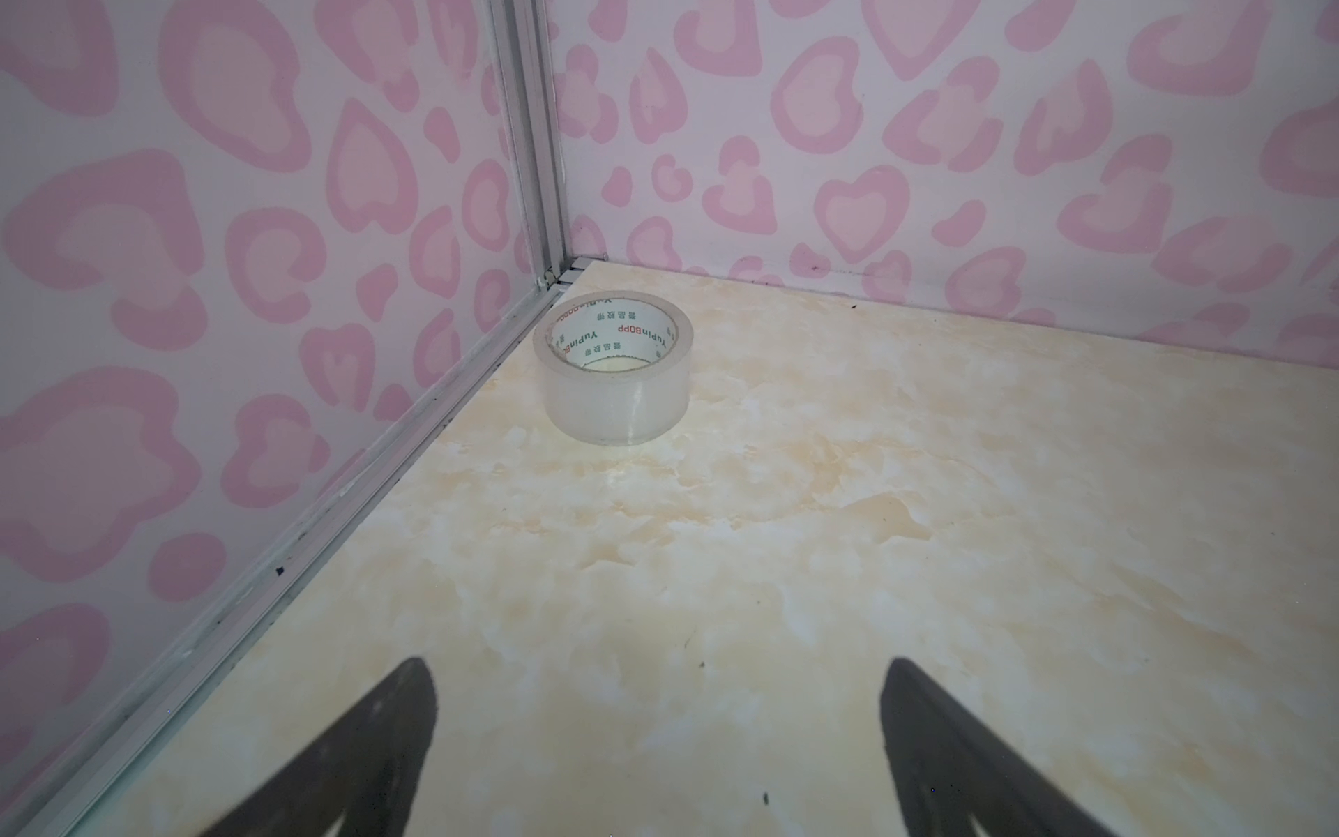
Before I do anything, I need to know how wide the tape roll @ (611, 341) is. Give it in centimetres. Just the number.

8.5

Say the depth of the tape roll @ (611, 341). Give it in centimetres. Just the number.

33.9

